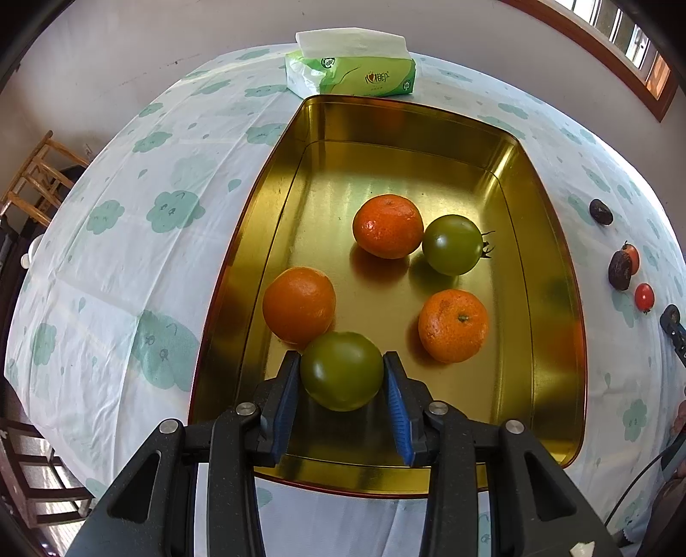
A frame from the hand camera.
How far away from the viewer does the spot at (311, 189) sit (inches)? 7.2 in
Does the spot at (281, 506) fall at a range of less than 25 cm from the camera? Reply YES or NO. YES
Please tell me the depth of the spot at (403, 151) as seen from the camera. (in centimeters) 20.4 cm
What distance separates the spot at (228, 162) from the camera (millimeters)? 201 mm
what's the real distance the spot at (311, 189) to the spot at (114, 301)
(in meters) 0.177 m
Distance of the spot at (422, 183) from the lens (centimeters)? 18.9 cm
